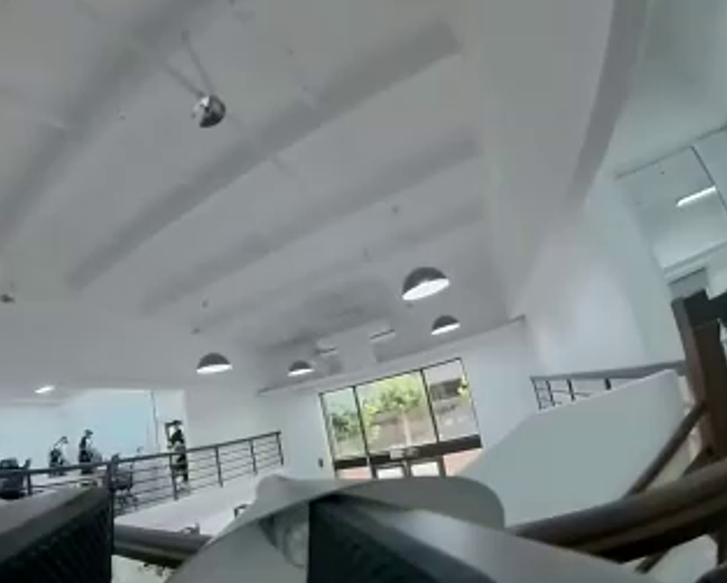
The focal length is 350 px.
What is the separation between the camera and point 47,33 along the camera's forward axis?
1383 mm

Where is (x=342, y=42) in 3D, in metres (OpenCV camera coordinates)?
(-0.024, -1.968, 2.626)

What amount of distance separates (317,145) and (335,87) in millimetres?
648

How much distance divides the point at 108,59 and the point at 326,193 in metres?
2.771

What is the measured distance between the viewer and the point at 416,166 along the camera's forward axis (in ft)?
14.259

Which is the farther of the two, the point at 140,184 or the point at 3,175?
the point at 140,184

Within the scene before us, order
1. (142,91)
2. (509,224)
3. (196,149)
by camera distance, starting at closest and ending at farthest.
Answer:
(142,91) → (196,149) → (509,224)

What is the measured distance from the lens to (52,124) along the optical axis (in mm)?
1933

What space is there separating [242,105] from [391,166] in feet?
6.356

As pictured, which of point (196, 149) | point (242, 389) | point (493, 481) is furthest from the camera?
point (242, 389)

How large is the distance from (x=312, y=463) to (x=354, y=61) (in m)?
6.469

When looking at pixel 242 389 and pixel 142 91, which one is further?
pixel 242 389

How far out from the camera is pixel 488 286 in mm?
7304

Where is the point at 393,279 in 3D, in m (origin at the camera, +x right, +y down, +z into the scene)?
(0.528, -0.203, 6.491)

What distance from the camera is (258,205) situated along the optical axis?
397.6 cm

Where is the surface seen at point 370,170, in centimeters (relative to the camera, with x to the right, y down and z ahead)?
(12.5, -137.3, 414.1)

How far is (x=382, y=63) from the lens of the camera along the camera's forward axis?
2.958 meters

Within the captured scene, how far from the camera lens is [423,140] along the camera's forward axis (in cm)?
401.1

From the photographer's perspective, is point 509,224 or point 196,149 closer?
point 196,149

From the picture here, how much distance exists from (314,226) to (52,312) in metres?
4.225

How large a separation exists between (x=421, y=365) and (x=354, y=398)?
1.541 m

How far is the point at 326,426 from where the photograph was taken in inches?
270.18

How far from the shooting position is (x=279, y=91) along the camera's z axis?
2802mm
